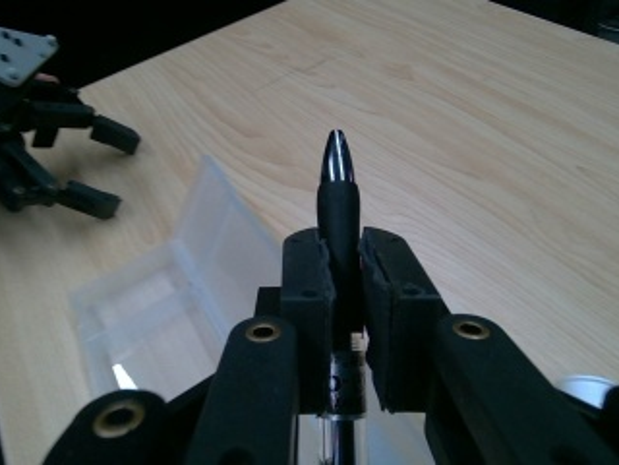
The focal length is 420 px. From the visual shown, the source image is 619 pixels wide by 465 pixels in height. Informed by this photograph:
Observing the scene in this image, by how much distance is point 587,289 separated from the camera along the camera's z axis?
256 millimetres

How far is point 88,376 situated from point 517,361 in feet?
0.86

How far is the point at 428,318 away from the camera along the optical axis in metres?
0.07

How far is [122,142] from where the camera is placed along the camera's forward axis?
14.64 inches

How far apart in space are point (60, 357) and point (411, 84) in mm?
370

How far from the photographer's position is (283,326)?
0.228 ft

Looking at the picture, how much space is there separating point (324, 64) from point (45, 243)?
31.6 cm

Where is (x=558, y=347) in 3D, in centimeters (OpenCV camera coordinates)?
(13.9, 6.5, 23.6)

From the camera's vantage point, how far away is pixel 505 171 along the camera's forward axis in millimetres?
325

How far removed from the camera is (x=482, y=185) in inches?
12.54

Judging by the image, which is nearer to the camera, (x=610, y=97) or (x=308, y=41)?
(x=610, y=97)

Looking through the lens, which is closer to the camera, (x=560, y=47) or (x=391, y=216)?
(x=391, y=216)

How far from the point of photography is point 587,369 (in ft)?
0.75

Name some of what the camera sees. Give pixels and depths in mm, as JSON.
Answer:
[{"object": "pen", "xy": [337, 206], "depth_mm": 96}]

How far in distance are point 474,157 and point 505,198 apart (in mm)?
47

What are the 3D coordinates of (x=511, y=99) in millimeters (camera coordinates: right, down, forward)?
(182, -119, 379)

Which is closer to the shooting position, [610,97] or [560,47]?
[610,97]

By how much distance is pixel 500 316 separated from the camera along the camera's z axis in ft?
0.82
